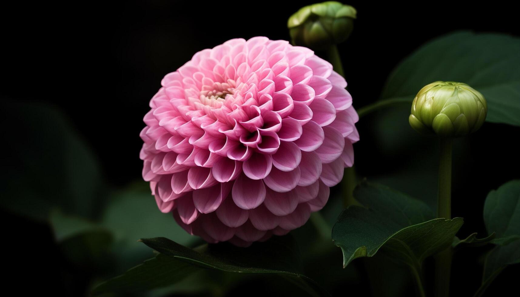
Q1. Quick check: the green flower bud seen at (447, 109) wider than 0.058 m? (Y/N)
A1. N

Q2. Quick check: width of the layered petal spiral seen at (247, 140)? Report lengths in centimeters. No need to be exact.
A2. 8 cm

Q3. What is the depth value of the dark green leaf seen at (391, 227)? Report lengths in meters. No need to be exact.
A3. 0.24 m

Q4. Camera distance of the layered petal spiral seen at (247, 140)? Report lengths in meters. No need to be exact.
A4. 0.24 m

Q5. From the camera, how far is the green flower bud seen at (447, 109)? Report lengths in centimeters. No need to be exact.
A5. 22 cm

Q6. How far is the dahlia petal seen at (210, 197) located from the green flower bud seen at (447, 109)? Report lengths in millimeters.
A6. 90 mm

